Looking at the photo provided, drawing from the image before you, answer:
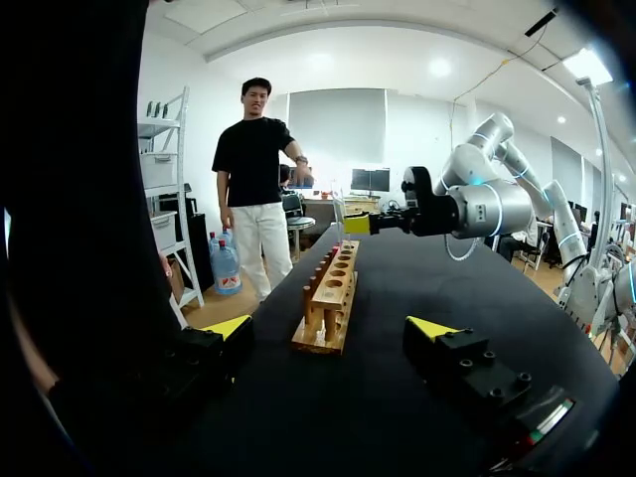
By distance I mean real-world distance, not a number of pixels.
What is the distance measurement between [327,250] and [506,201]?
1.672 ft

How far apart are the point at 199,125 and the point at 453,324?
248.4 cm

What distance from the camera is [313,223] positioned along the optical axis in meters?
2.053

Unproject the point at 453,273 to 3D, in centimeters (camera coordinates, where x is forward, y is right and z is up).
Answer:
(47.8, 33.2, -8.2)

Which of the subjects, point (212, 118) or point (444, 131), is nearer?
point (212, 118)

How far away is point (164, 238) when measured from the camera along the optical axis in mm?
1085

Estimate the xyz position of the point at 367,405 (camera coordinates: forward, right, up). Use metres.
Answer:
(0.167, 0.041, -0.171)

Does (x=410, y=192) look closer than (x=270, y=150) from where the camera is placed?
Yes

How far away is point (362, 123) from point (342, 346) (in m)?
2.914

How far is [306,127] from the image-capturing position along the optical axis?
8.952 feet

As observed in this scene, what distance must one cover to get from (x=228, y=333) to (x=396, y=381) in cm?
20.8

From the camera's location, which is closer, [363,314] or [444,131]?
[363,314]

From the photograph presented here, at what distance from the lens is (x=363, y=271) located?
0.503m

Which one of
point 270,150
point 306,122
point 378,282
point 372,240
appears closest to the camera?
point 378,282

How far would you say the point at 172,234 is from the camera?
1.154 m

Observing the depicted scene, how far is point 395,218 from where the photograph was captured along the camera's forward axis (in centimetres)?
31.7

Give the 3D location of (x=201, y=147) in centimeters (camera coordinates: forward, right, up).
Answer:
(176.6, -134.7, 101.2)

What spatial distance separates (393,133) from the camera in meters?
2.476

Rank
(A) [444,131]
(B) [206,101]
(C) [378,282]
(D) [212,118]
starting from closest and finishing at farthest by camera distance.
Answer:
(C) [378,282] < (B) [206,101] < (D) [212,118] < (A) [444,131]

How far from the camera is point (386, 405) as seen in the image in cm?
16.4

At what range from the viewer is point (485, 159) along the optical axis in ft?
1.018

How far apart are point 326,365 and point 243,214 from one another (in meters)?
1.172

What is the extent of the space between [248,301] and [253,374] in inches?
63.15
